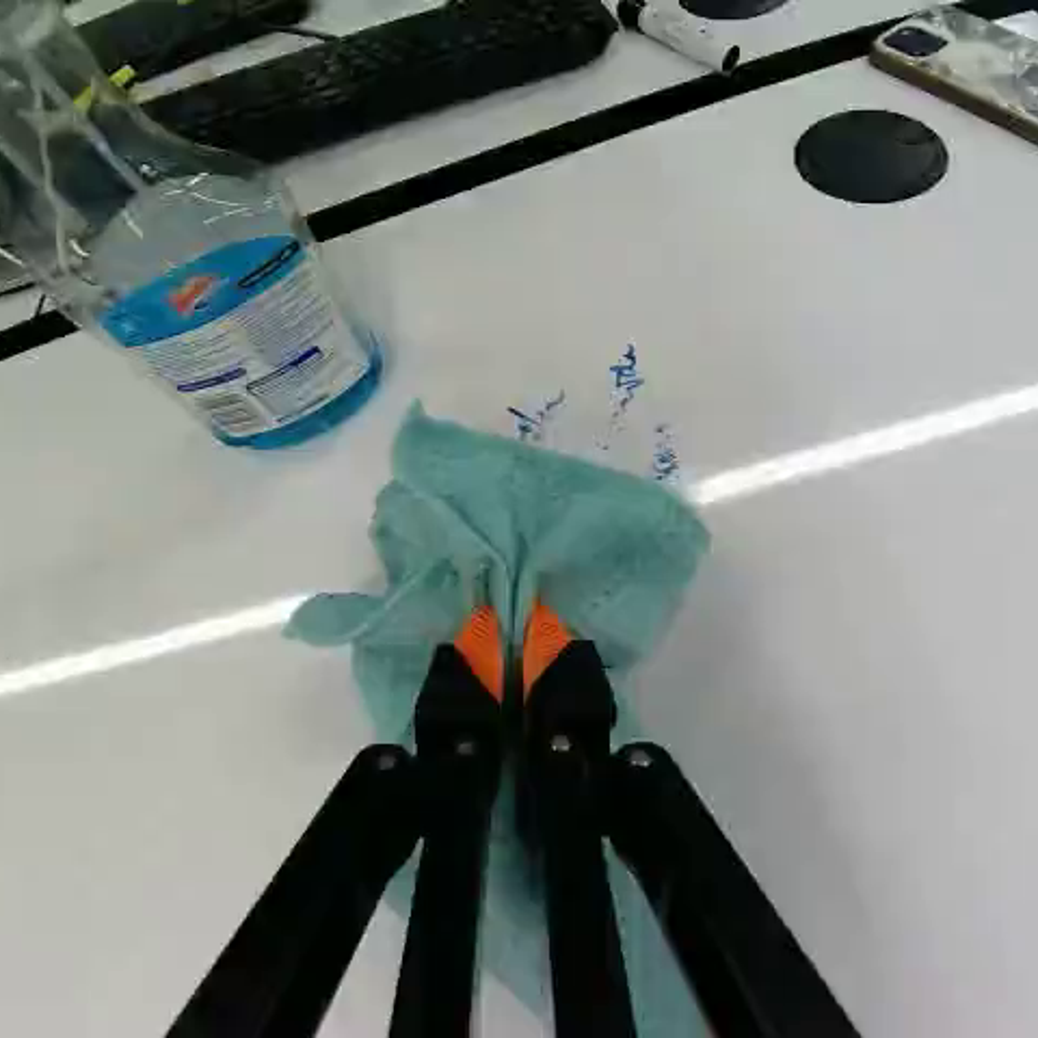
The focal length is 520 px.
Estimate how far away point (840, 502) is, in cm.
25.0
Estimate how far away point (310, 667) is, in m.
0.264
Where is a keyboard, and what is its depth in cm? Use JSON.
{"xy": [383, 74], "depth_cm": 38.7}
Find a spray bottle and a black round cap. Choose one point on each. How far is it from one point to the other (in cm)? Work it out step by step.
Spray bottle: at (254, 325), depth ≈ 24.3 cm
Black round cap: at (872, 158), depth ≈ 32.3 cm
Difference in the image plane ≈ 38.1 cm
Depth difference = 32.3 - 24.3 = 8.0 cm
Total distance = sqrt(difference in the image plane^2 + depth difference^2) = sqrt(38.1^2 + 8.0^2) = 38.9 cm
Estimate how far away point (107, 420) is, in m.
0.352
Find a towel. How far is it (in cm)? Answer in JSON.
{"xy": [554, 522], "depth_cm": 15.8}
